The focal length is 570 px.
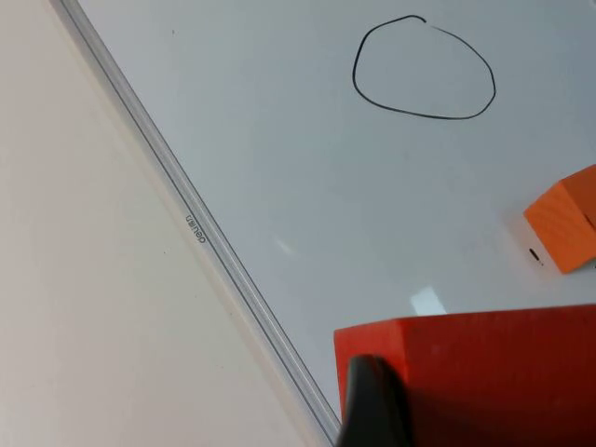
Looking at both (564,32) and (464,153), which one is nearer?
(464,153)

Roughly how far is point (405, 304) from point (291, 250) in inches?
3.23

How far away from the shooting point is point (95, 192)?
1.264ft

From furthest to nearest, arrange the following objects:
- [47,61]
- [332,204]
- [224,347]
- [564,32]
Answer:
1. [564,32]
2. [47,61]
3. [332,204]
4. [224,347]

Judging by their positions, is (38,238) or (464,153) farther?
(464,153)

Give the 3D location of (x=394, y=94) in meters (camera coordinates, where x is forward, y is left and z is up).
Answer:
(0.428, -0.070, 0.104)

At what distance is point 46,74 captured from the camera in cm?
41.6

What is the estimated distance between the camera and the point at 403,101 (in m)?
0.427

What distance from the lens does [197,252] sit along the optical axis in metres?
0.374

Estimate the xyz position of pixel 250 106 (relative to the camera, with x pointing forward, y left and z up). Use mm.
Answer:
(416, 37, 93)

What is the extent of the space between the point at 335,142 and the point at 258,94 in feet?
0.222

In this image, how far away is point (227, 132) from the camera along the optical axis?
406 mm

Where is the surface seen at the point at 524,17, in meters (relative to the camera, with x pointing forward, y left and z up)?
(0.468, -0.181, 0.176)

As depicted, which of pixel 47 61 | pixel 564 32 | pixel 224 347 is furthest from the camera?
pixel 564 32

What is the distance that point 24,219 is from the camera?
1.227 feet

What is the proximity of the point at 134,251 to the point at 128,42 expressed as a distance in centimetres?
16.6

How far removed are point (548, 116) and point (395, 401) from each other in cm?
39.7

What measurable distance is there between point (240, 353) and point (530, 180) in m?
0.238

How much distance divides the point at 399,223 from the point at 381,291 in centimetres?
5.1

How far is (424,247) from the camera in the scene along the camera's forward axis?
15.16 inches

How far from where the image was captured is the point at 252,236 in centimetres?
37.9

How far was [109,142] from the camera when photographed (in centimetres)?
40.0
